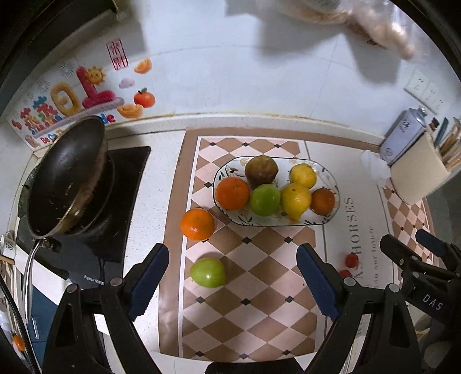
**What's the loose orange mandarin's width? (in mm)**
62mm, roughly.

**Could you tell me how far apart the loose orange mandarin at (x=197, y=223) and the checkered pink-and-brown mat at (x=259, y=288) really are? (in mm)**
approx 165mm

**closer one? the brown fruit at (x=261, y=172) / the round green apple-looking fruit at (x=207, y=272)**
I'd say the round green apple-looking fruit.

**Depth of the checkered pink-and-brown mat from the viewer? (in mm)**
Somewhere near 292mm.

